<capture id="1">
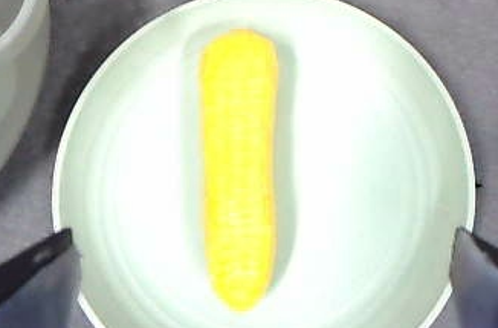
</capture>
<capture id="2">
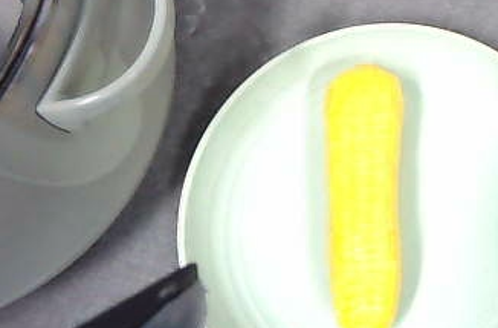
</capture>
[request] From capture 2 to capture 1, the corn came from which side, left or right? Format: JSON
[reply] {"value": "right"}
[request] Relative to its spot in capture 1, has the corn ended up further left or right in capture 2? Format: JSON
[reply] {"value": "right"}
